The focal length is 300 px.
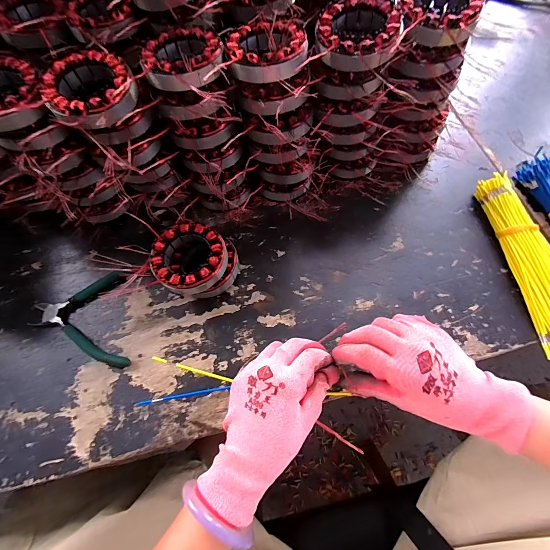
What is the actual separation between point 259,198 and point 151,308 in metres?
0.222

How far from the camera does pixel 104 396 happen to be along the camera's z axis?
336 mm

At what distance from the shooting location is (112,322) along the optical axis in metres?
0.378

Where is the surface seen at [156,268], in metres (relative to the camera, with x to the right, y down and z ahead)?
(-0.137, -0.007, 0.344)

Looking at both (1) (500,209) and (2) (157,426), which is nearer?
(2) (157,426)

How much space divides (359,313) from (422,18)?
31.5cm

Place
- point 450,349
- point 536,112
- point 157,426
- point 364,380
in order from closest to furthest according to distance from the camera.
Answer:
point 450,349 → point 364,380 → point 157,426 → point 536,112

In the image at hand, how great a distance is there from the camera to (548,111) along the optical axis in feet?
1.617

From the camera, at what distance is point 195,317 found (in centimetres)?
37.6

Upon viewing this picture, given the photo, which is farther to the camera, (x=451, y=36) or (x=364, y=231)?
(x=364, y=231)

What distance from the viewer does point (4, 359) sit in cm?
36.0

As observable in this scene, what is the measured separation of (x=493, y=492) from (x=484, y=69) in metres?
0.670

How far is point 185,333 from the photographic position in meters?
0.367

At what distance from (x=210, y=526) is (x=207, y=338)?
18.2cm

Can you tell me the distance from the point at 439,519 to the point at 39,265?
63.0 centimetres

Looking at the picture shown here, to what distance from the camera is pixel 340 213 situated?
1.425 ft

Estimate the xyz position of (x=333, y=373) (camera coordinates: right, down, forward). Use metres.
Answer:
(0.056, 0.096, 0.287)

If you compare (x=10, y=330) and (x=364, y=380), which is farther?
(x=10, y=330)

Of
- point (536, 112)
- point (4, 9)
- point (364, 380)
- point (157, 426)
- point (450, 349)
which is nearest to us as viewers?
point (450, 349)

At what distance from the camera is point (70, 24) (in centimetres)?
34.4

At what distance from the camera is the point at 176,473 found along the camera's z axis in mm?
391

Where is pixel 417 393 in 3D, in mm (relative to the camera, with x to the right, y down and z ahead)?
(115, 96, 240)

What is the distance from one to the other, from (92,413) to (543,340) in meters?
0.514
